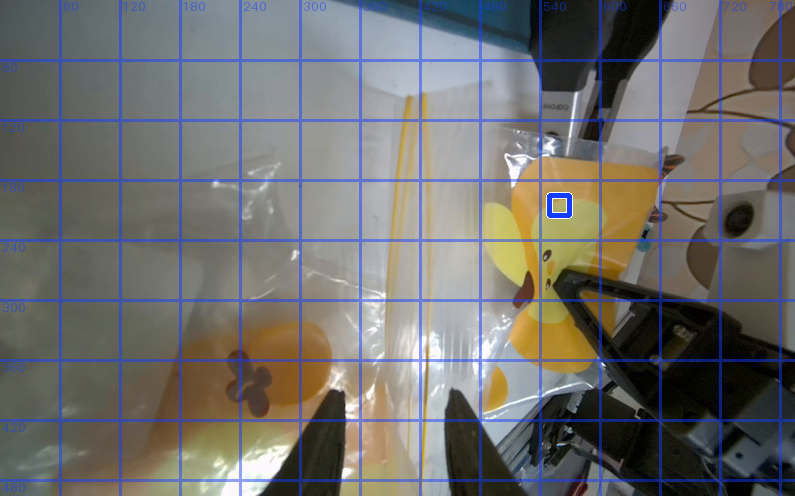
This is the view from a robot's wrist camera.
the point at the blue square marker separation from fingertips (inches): 5.4
